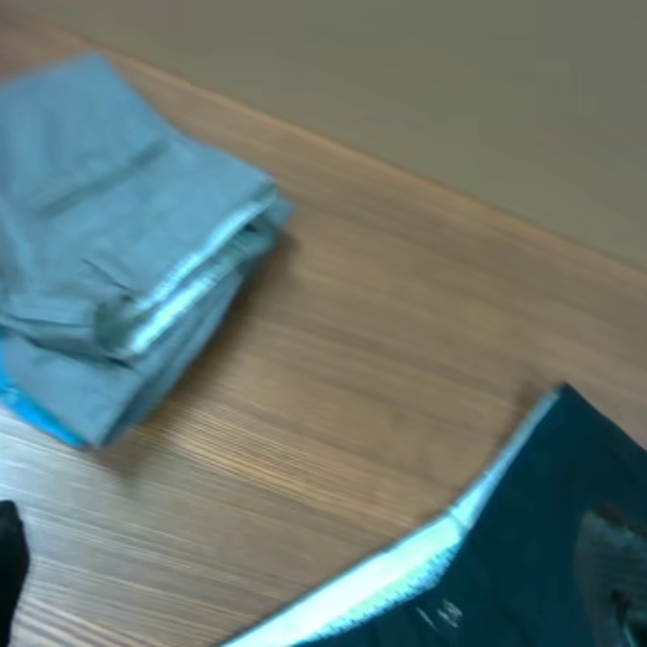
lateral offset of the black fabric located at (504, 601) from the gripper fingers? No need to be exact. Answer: right by 0.15 m
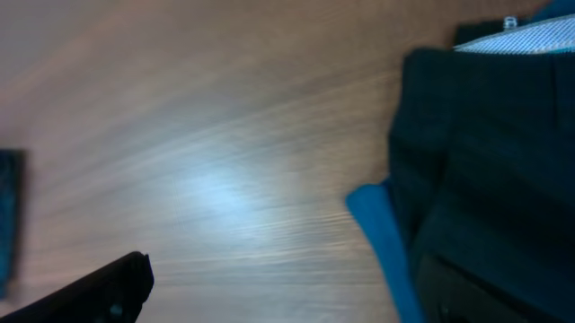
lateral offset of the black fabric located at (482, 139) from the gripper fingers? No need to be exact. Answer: right by 0.13 m
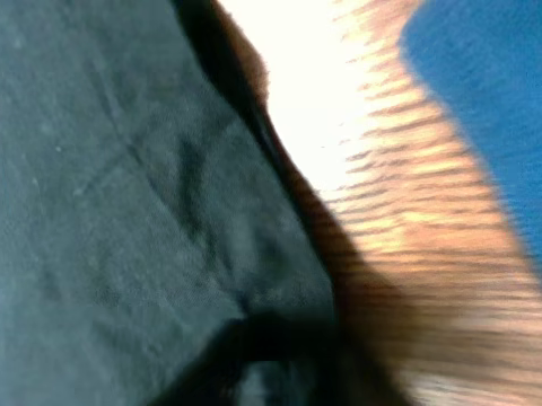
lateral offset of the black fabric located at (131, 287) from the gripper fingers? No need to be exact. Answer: left by 0.05 m
